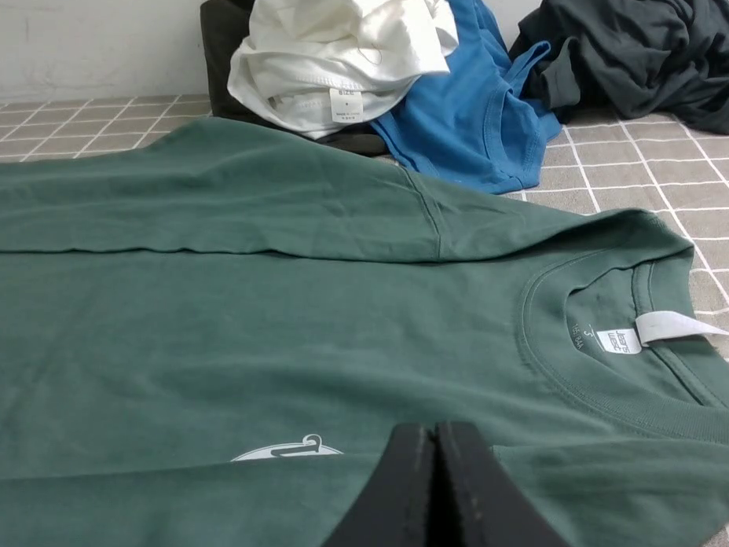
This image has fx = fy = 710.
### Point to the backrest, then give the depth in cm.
I can't spot any backrest.

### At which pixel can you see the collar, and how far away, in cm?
<599, 387>, 33.4 centimeters

